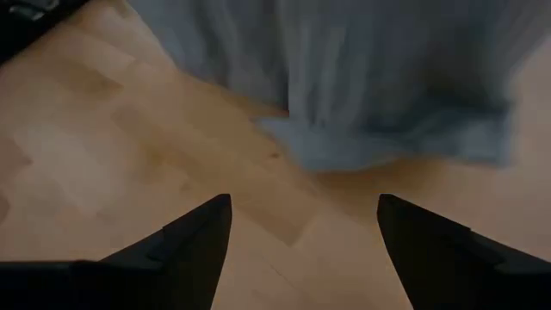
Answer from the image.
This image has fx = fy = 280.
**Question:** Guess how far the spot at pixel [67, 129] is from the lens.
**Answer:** 33.8 centimetres

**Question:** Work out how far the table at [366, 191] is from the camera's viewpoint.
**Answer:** 22.8 centimetres

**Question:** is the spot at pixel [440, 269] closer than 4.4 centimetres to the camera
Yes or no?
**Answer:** no

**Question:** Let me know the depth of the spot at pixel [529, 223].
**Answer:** 19.3 centimetres

